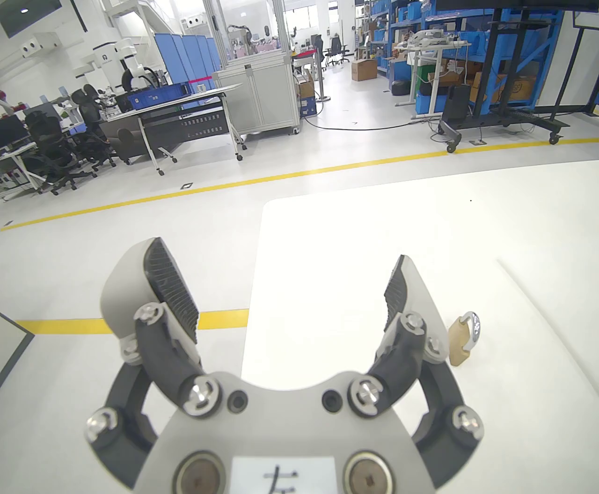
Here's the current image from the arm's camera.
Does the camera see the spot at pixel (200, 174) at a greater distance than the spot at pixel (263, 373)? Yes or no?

yes

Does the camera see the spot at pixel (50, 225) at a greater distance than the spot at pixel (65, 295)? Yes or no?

yes

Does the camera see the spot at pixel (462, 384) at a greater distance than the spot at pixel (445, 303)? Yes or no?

no

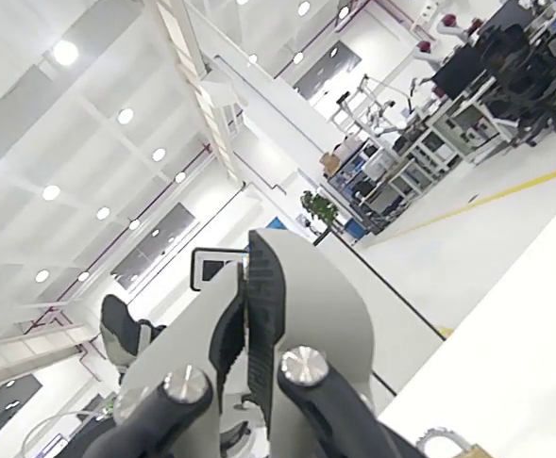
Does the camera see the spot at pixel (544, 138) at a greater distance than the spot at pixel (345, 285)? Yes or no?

yes

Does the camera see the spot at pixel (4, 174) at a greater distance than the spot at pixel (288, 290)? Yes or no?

yes

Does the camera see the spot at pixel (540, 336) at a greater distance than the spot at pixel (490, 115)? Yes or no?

no

